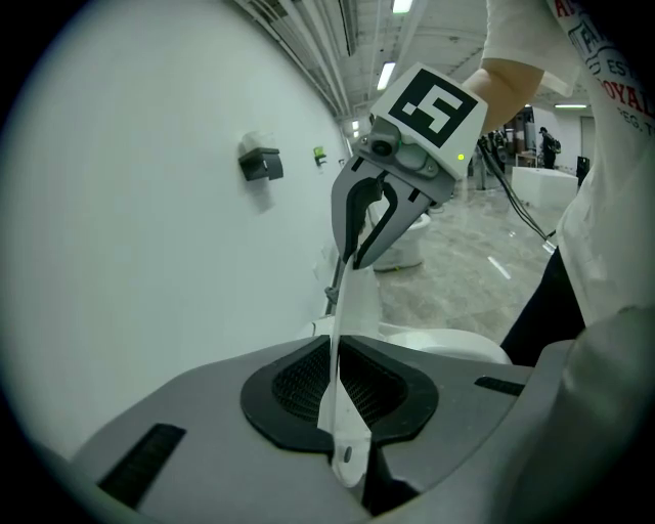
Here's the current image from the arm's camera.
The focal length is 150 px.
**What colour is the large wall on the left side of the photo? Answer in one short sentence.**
The wall is white.

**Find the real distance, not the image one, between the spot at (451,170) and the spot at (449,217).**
Approx. 2500mm.

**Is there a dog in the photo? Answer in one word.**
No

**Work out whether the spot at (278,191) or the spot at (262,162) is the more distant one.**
The spot at (278,191).

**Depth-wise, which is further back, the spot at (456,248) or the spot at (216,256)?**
The spot at (456,248).

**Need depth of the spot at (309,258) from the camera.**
Approx. 1019mm.

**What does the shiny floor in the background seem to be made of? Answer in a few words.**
Polished stone or concrete

